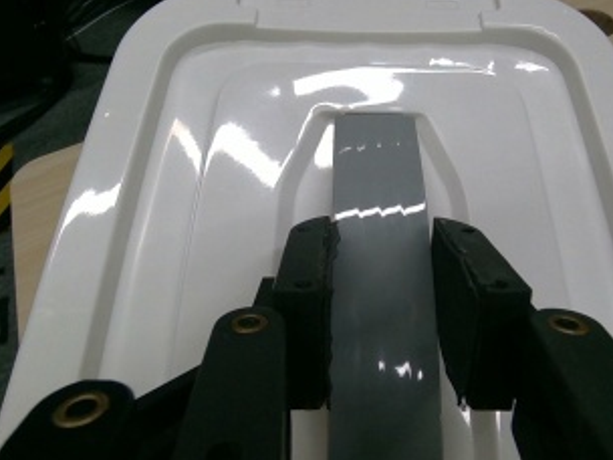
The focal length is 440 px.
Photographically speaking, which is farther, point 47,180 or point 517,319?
point 47,180

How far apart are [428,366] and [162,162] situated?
0.125 metres

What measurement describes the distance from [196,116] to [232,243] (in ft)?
0.194

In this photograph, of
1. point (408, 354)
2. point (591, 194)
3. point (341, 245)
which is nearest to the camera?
point (408, 354)

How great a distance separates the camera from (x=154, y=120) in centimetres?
17.3

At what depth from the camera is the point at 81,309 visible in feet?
0.381

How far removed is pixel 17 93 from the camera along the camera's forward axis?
1508mm

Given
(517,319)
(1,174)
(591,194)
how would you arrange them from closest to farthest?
(517,319) < (591,194) < (1,174)

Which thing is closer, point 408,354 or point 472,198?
point 408,354

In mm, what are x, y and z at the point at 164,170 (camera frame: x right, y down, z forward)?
(-53, -22, 169)

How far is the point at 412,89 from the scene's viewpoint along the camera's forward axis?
6.72 inches

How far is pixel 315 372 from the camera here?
81 millimetres

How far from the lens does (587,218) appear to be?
5.58 inches

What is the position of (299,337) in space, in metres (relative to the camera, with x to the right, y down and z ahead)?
(-0.001, 0.019, 0.079)

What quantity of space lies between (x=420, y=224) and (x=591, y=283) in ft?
0.205

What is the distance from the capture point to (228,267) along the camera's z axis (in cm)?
14.6

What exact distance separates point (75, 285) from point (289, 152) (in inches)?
3.38

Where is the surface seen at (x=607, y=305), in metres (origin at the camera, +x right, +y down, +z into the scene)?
(0.092, 0.023, 0.125)

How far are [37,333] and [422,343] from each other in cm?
9.0

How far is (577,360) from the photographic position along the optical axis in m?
0.060

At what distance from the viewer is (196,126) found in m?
0.176

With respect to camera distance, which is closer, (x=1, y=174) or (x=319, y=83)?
(x=319, y=83)

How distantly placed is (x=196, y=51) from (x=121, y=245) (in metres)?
0.092
